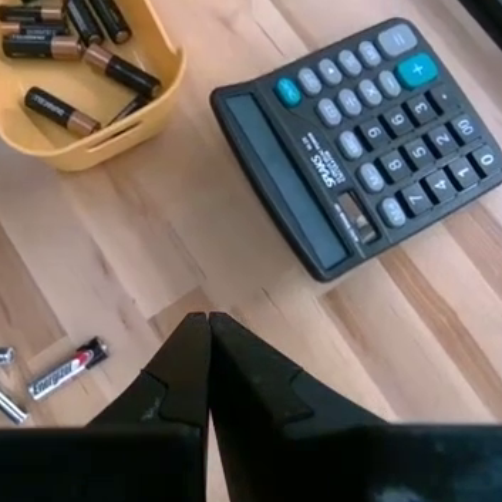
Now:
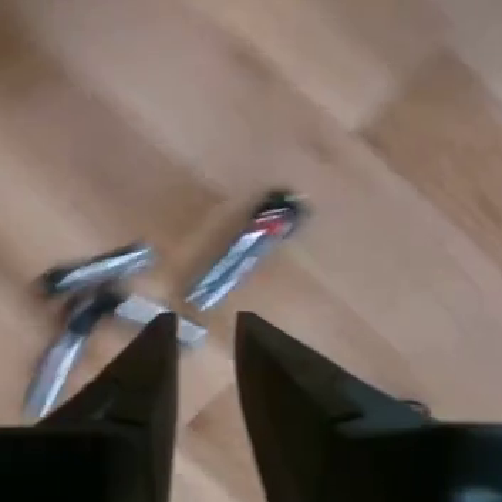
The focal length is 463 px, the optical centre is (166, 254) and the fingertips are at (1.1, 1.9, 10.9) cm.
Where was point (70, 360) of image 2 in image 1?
out of view
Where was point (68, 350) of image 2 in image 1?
out of view
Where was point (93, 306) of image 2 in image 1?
out of view
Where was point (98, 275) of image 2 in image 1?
out of view
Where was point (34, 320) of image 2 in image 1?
out of view
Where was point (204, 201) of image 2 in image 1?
[53, 333]
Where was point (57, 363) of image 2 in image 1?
out of view
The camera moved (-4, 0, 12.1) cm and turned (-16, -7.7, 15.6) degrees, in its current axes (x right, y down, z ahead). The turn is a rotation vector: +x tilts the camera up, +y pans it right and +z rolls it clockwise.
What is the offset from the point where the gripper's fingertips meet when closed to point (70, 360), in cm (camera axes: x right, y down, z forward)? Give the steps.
In image 1: out of view, so can't triangulate
Depth ≈ 18.2 cm
Right of the camera = (x − centre x) × depth / focal length = (70 − 166) × 18.2 / 463 = -3.8 cm
Down from the camera = (y − centre y) × depth / focal length = (360 − 254) × 18.2 / 463 = 4.2 cm
Offset = (right, down, depth) − fingertips = (-3.8, 4.2, 18.2) − (1.1, 1.9, 10.9) = (-4.9, 2.3, 7.3) cm
Would closing now pinch that exact spot? no
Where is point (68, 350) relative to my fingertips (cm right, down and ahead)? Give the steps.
In image 1: out of view, so can't triangulate
Depth ≈ 18.1 cm
Right of the camera = (x − centre x) × depth / focal length = (68 − 166) × 18.1 / 463 = -3.8 cm
Down from the camera = (y − centre y) × depth / focal length = (350 − 254) × 18.1 / 463 = 3.8 cm
Offset = (right, down, depth) − fingertips = (-3.8, 3.8, 18.1) − (1.1, 1.9, 10.9) = (-4.9, 1.9, 7.2) cm
Would closing now pinch that exact spot? no
